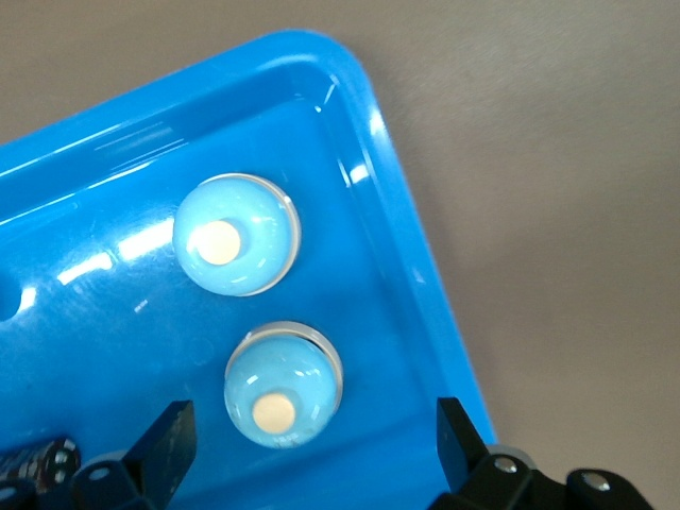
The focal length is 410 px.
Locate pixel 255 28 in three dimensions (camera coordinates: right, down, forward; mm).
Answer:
(-45, -117, 209)

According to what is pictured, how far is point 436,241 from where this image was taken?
22.2 centimetres

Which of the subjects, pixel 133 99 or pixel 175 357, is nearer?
pixel 133 99

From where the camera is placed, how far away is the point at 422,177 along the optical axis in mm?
218

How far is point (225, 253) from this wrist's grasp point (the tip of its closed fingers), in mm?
76

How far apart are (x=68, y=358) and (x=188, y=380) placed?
71 millimetres

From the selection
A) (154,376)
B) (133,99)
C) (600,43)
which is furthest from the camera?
(154,376)

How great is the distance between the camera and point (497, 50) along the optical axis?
209 mm

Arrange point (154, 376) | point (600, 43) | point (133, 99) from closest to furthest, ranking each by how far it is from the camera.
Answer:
point (133, 99)
point (600, 43)
point (154, 376)

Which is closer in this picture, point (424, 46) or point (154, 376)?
point (424, 46)

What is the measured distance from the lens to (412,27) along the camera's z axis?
0.21 m

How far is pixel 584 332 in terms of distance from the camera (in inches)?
9.02

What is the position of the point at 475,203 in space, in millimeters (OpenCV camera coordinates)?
(71, -28, 220)

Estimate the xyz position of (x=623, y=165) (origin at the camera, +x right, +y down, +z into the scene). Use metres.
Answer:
(0.149, -0.049, 0.216)

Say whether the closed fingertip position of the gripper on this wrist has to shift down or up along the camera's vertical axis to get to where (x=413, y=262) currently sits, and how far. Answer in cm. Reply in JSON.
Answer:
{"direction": "up", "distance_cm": 5.7}

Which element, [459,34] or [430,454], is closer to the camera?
[459,34]

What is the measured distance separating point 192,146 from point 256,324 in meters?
0.10

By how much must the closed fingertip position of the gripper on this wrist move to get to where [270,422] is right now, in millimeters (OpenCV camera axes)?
(-22, 16, 24)

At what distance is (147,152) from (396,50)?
140mm

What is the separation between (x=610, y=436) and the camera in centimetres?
23.8

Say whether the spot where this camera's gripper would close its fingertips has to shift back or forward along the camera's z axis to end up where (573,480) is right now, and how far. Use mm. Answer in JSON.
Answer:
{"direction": "back", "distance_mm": 67}

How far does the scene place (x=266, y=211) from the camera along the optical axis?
18.9 centimetres

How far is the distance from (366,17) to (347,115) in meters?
0.06

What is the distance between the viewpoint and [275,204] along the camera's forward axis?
0.19 metres

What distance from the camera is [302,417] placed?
0.19 metres

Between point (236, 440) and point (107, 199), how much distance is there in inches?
6.15

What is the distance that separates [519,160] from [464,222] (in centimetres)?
4.3
